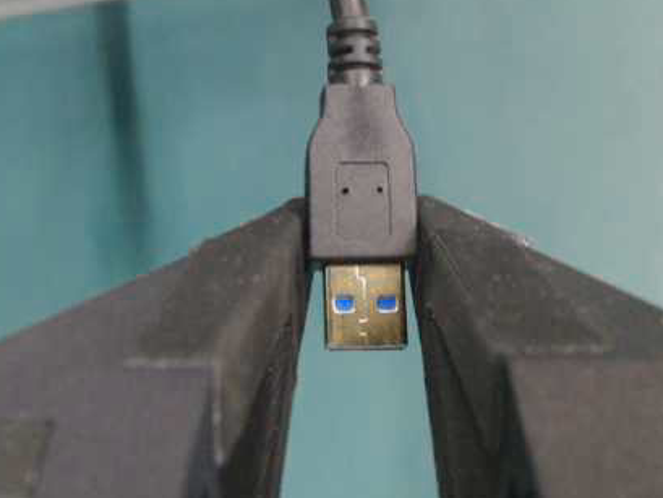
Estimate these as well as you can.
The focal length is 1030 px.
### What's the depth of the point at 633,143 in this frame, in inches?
9.0 inches

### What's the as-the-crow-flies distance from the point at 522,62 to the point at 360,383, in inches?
3.1 inches

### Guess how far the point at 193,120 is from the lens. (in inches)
8.5 inches

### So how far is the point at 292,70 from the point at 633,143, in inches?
3.1 inches

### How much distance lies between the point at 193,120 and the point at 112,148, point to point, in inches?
0.7 inches

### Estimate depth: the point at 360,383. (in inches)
8.9 inches

